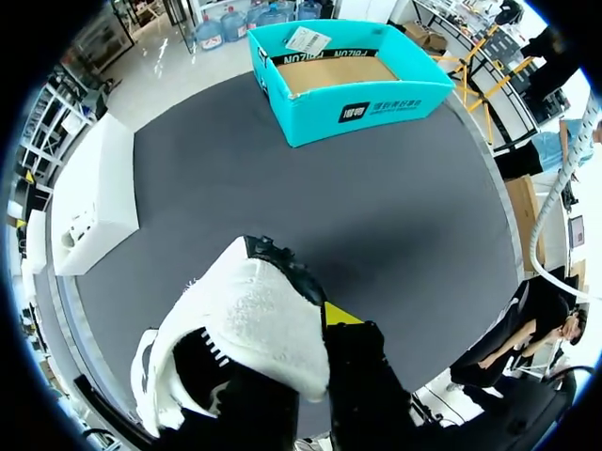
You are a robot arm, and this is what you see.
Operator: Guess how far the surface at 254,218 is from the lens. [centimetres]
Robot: 35.4
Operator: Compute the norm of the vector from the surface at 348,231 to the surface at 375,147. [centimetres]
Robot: 20.1
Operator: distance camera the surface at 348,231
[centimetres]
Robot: 37.0
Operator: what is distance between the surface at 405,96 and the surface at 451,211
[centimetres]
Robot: 29.1
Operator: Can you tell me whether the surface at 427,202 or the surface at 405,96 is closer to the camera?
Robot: surface at 405,96
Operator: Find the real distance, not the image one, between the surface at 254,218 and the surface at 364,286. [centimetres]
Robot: 24.5
